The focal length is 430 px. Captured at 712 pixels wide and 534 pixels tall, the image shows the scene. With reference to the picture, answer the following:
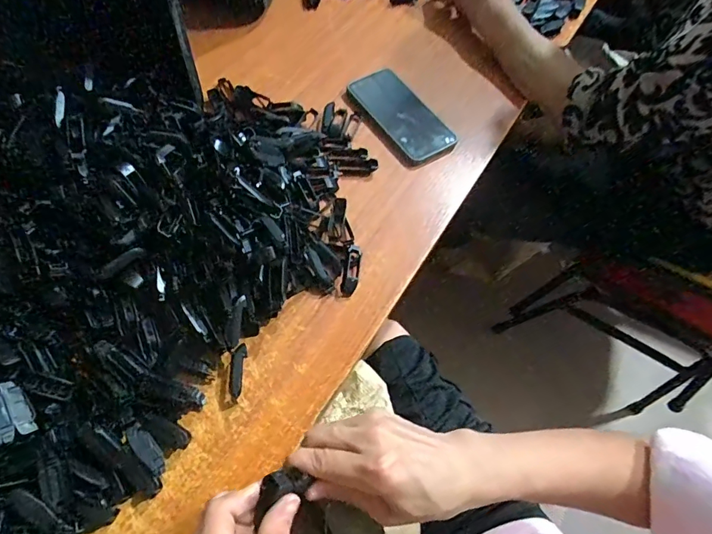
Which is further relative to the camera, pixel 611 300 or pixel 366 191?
pixel 611 300

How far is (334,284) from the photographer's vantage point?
18.26 inches

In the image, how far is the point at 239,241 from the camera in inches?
16.54

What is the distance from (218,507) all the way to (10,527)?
198mm

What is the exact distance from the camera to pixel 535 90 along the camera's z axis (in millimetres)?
622

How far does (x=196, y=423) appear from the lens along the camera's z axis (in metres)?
0.384

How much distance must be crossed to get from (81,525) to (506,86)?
0.740 metres

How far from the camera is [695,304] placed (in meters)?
0.742

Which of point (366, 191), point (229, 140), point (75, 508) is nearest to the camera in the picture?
point (75, 508)

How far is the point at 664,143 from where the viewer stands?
586 mm

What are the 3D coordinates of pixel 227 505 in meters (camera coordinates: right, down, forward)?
(-0.076, 0.140, 0.244)

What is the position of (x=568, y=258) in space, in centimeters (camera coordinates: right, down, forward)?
(41.1, -1.7, 87.7)

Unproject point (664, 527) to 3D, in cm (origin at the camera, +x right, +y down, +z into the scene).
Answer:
(19.8, 16.9, 29.6)

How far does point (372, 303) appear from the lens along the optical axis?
466 millimetres

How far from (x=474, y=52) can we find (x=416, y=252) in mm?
394

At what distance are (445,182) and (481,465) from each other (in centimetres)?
35.2

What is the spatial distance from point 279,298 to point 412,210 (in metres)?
0.207

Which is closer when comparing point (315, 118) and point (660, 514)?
point (660, 514)

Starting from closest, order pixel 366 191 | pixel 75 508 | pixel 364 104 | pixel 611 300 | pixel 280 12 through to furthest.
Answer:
pixel 75 508 → pixel 366 191 → pixel 364 104 → pixel 280 12 → pixel 611 300

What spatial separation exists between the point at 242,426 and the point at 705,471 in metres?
0.341

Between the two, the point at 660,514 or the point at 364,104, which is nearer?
the point at 660,514

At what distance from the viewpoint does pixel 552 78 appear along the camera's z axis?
1.939 feet

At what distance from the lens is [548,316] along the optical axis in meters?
1.007
